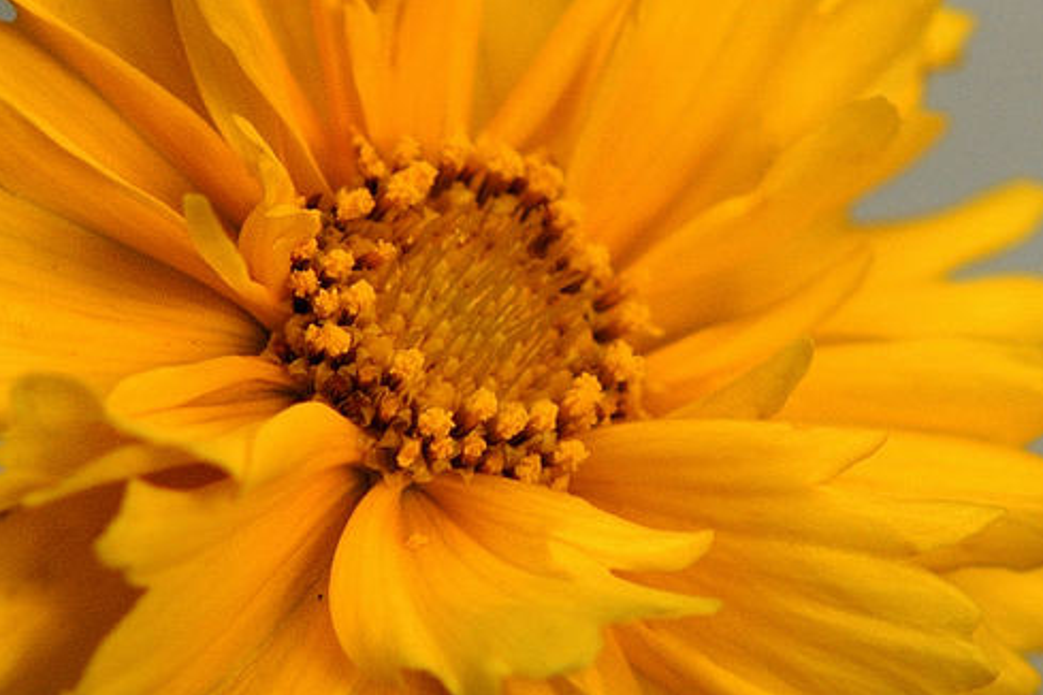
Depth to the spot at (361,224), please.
10 centimeters
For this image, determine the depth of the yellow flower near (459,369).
10 centimeters
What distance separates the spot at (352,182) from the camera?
10 centimeters
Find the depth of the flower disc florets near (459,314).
10 centimeters
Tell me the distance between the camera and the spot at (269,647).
9 centimeters
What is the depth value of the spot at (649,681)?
9 centimeters
